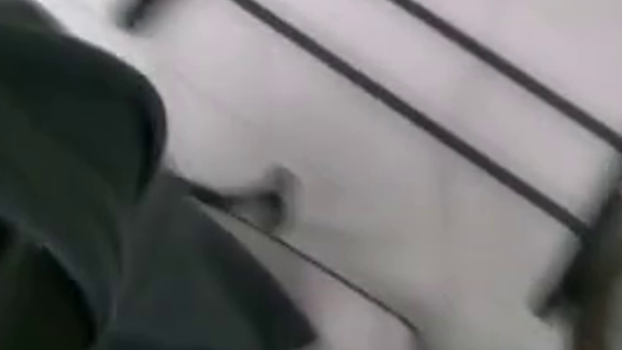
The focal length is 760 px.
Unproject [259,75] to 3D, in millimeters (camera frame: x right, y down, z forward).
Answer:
(-72, -143, 1092)

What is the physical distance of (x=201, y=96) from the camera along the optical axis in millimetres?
1087

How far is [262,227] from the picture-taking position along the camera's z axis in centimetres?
103.9

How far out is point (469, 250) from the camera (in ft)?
3.355

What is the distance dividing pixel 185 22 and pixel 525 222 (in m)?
0.567

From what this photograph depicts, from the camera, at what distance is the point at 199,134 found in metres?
1.074

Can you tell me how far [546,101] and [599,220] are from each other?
0.610 ft

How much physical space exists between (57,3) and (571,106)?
763 millimetres

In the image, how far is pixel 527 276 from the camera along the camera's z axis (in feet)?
3.314

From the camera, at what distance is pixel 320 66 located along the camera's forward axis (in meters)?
1.093

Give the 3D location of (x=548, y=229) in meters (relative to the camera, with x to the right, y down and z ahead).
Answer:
(0.328, 0.075, 1.026)

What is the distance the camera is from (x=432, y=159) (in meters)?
1.054

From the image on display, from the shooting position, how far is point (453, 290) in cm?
101.0

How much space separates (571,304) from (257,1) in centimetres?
62.1

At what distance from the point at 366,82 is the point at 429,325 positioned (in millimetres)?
350

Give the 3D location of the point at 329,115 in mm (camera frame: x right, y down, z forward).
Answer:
(28, -85, 1075)

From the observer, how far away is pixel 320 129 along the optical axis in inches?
42.11

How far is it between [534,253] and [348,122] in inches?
12.40
